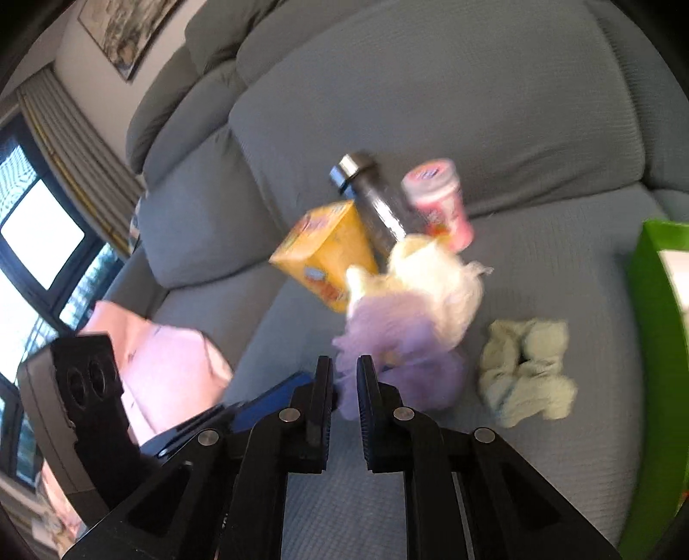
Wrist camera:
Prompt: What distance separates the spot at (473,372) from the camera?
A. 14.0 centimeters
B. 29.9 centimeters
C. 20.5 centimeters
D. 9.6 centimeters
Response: C. 20.5 centimeters

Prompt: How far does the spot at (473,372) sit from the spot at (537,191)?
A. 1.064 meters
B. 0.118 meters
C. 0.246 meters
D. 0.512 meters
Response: C. 0.246 meters

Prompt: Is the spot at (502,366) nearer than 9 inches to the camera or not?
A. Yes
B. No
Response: A. Yes

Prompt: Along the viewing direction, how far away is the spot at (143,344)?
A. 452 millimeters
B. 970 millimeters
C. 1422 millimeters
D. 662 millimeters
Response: D. 662 millimeters

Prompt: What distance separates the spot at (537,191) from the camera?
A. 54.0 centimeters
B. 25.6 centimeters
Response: B. 25.6 centimeters

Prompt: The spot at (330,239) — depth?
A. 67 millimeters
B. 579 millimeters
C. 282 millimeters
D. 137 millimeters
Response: C. 282 millimeters

